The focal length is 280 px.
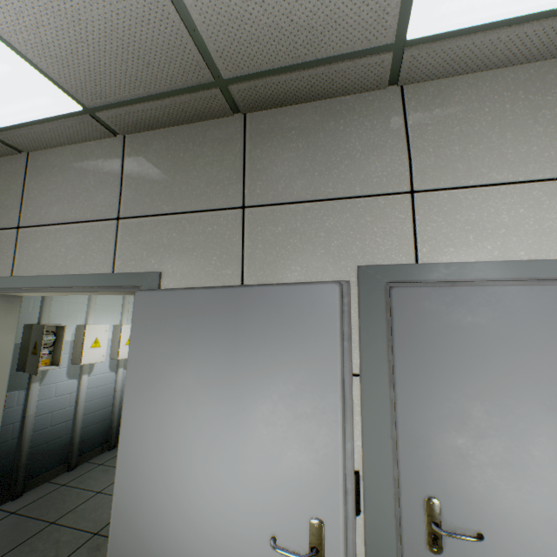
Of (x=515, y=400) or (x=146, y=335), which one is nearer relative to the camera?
(x=515, y=400)

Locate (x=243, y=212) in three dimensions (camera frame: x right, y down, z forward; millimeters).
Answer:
(-228, -425, 1803)

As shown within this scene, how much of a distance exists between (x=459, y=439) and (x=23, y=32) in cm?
292

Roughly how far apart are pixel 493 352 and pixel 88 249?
8.58ft

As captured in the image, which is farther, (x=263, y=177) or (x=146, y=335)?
(x=263, y=177)

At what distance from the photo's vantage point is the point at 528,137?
1.46m

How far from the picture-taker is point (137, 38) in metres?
1.43

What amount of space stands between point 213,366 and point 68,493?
3.15 metres

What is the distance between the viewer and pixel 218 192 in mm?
1875

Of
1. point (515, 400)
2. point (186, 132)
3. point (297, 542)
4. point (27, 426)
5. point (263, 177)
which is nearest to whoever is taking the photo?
point (297, 542)

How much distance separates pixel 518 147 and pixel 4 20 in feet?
8.70

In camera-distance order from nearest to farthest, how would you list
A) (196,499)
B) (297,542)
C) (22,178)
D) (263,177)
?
(297,542) < (196,499) < (263,177) < (22,178)

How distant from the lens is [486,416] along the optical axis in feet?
4.23

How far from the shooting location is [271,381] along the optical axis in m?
1.31

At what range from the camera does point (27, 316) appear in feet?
10.2

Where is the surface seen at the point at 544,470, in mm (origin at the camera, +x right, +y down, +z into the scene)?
(1153, 832, 1208)

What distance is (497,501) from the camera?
4.04 feet

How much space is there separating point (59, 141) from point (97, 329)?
8.02ft

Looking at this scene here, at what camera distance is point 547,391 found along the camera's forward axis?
49.2 inches

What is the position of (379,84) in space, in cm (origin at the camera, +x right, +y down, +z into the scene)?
(60, -116, 167)

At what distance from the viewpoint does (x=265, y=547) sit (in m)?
1.20

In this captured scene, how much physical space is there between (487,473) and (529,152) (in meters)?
1.59

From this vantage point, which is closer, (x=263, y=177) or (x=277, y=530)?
(x=277, y=530)
